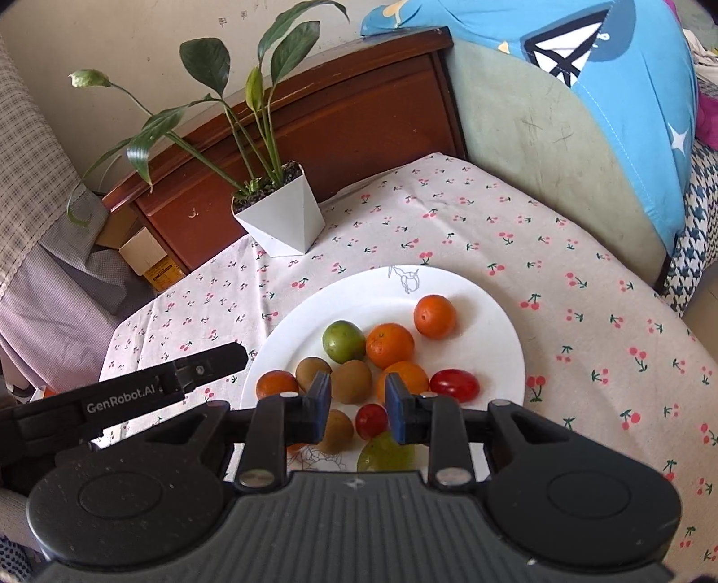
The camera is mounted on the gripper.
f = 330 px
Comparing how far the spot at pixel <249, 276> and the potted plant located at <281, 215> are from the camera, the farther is the spot at pixel <249, 276>.
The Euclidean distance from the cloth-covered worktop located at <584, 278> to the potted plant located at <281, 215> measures 29.4 centimeters.
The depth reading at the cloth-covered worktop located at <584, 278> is 20.9 centimeters.
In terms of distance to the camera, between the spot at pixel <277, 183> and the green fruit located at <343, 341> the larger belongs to the spot at pixel <277, 183>.
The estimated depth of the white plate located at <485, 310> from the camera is 21.6 centimeters.
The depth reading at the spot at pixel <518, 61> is 23.6 centimeters.
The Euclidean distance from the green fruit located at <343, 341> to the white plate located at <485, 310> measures 9.9 centimeters.
